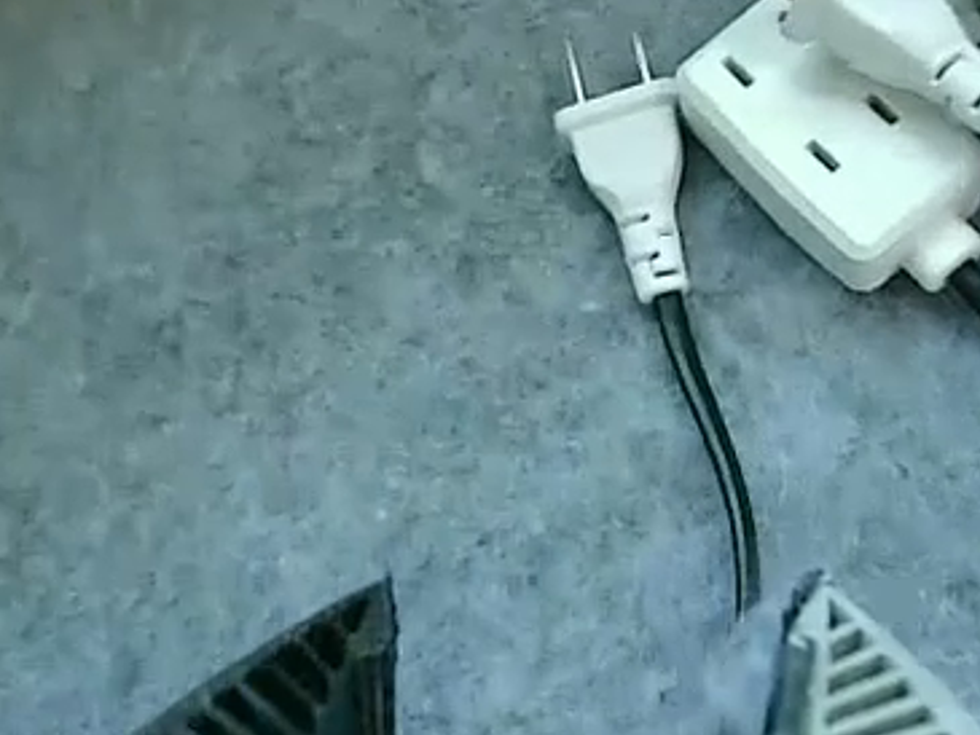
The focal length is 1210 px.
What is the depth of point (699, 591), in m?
0.208
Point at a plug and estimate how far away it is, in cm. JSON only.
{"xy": [621, 135], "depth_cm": 22.7}
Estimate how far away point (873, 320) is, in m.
0.211
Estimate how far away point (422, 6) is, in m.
0.262
